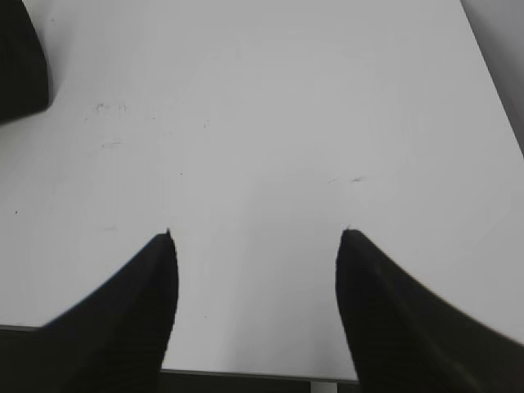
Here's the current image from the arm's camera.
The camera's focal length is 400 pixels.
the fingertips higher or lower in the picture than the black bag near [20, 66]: lower
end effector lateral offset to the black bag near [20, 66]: 23 centimetres left
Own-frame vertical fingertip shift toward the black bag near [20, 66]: up
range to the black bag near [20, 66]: 40 centimetres
